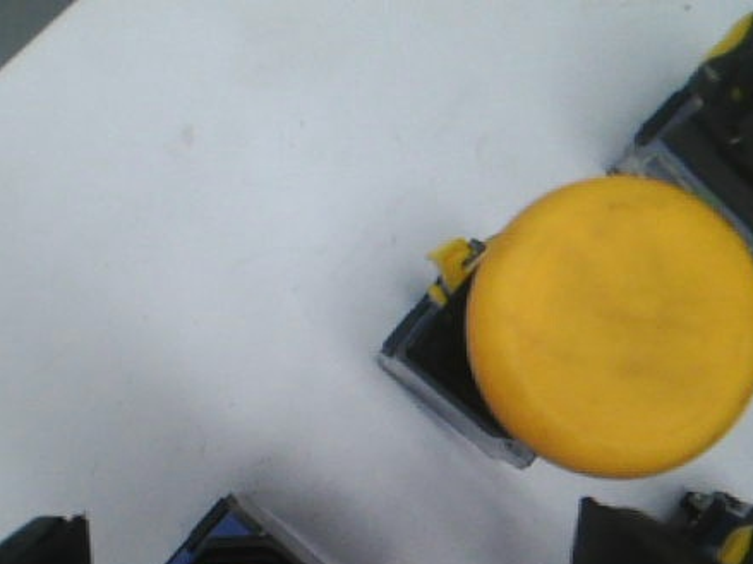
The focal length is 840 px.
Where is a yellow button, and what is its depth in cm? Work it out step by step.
Position in the image: (620, 316)
Endpoints: (617, 177), (617, 475)
Size in pixels = 475 - 177 = 298 px
Physical size ≈ 3.8 cm
Distance from the camera = focal length × physical size / size in pixels = 840 × 3.8 / 298 = 10.7 cm
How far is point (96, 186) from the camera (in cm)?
17.5
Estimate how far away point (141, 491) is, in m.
0.17
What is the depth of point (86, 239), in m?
0.17
